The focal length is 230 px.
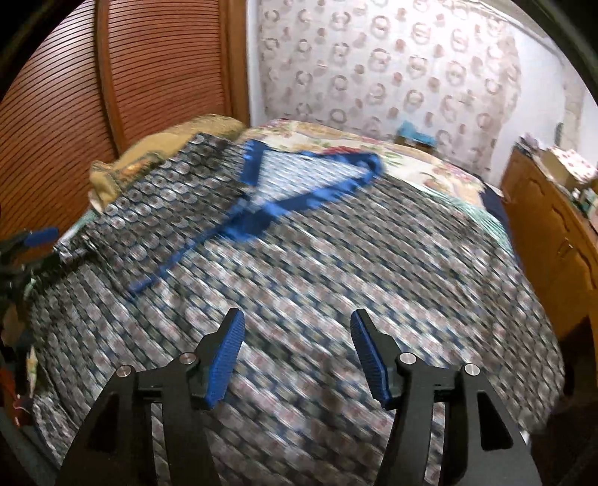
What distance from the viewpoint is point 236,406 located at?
112mm

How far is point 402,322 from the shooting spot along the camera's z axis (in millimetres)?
153

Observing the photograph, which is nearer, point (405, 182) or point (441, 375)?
point (441, 375)

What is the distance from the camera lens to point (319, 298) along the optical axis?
167mm

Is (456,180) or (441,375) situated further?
(456,180)

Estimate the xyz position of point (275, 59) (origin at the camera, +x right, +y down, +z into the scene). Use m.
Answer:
(-0.228, -1.774, 1.568)

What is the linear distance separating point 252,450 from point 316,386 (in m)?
0.06

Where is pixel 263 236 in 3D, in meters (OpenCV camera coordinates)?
(-0.033, -0.016, 0.207)

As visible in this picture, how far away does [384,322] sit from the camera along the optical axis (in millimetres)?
154

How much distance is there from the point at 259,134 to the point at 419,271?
1.21 meters

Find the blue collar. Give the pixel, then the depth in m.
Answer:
[253, 223], 0.219 m

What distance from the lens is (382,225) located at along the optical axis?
22.3cm

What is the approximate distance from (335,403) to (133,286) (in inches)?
7.17

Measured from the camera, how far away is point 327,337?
0.15 metres

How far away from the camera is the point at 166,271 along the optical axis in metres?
0.18

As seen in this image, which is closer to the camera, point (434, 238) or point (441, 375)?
point (441, 375)

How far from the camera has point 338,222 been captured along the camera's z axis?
0.732 feet

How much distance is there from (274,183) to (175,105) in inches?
38.40
